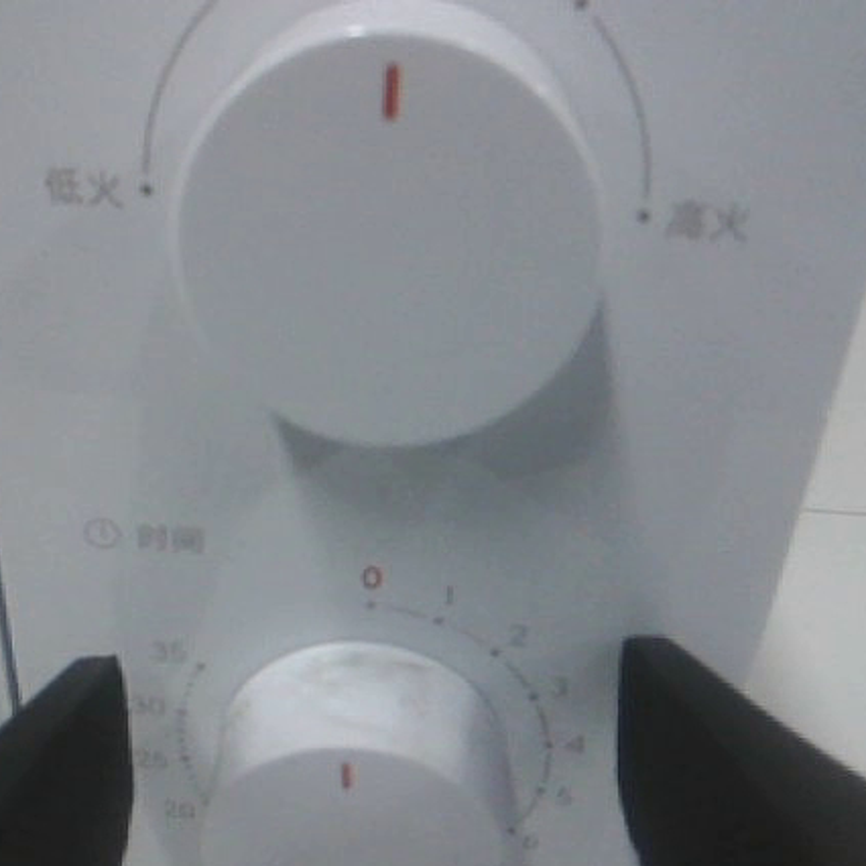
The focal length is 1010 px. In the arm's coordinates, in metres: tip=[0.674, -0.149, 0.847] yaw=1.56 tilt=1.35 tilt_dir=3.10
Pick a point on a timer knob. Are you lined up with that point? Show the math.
Timer knob: at (350, 781)
Where the gripper would land if it went straight down: (363, 714)
Gap right in the image ≈ -0.001 m
Gap up in the image ≈ -0.009 m
Image right, in the arm's axes = (cos(yaw), sin(yaw)) = (cos(1.56), sin(1.56)) = (0.011, 1.000)
Image up, in the arm's axes = (-sin(yaw), cos(yaw)) = (-1.000, 0.011)
Move = gap right · image right + gap up · image up = -0.001 · (0.011, 1.000) + (-0.009) · (-1.000, 0.011) = (0.009, -0.001) m
Goal = tip + move = (0.674, -0.149) + (0.009, -0.001) = (0.683, -0.150) m
Length of the move = √(0.009² + (-0.001)²) = 0.009 m
Lined up (within 0.02 m)? 0.009 < 0.02, so yes
